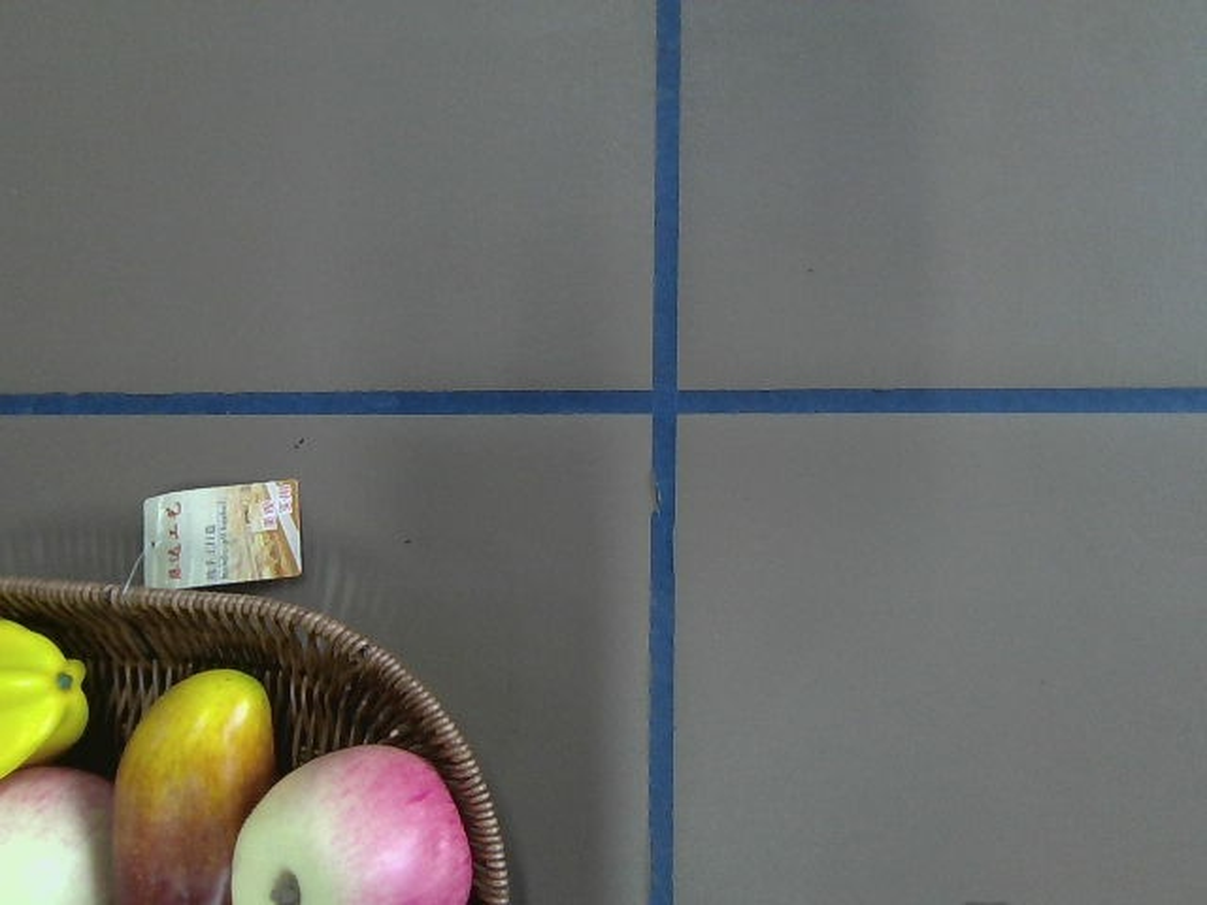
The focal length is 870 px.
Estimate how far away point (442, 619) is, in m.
0.372
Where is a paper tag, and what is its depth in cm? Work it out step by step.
Position in the image: (221, 532)
Opposite edges: (144, 544), (300, 528)
Size in the image = √((300 - 144)² + (544 - 528)²) = 157 px
Real size ≈ 7.0 cm
Depth = focal length · real size / size in the image = 870 · 7.0 / 157 = 38.8 cm
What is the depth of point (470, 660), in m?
0.370
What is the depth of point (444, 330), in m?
0.377
